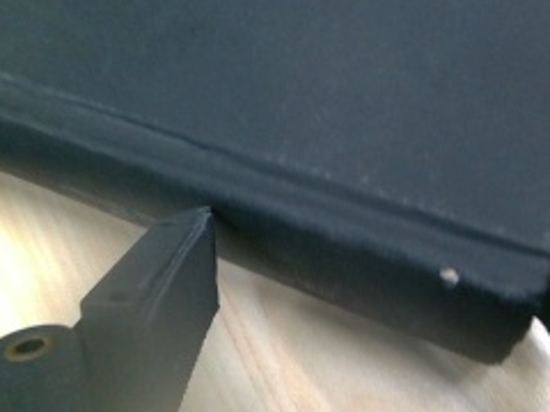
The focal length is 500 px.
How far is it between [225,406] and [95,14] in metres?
0.099

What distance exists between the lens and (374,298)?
10.4 cm

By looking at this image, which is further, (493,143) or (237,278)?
(237,278)

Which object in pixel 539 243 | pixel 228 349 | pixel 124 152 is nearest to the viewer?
pixel 539 243

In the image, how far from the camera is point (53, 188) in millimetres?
141

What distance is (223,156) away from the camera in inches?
3.74

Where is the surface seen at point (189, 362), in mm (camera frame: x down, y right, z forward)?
(25, -14, 82)

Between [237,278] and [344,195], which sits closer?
[344,195]

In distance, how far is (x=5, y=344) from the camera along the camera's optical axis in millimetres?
66

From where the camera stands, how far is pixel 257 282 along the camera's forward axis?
130mm

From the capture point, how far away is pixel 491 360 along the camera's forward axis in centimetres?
9.5

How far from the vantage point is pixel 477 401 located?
0.106 metres

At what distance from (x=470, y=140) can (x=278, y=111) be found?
0.122 ft

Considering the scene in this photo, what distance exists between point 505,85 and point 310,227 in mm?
48

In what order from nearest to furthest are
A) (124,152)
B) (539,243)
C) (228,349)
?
1. (539,243)
2. (124,152)
3. (228,349)

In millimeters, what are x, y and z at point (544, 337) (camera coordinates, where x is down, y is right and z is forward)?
(30, 62, 108)

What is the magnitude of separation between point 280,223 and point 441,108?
38 millimetres

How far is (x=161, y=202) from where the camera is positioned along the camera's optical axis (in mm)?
100

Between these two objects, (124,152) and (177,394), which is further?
(124,152)

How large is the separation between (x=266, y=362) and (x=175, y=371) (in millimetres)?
48

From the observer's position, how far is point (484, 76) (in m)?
0.095

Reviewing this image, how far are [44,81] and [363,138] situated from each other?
7.1 centimetres

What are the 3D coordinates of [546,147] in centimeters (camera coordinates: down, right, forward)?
(-1.1, 4.9, 8.5)
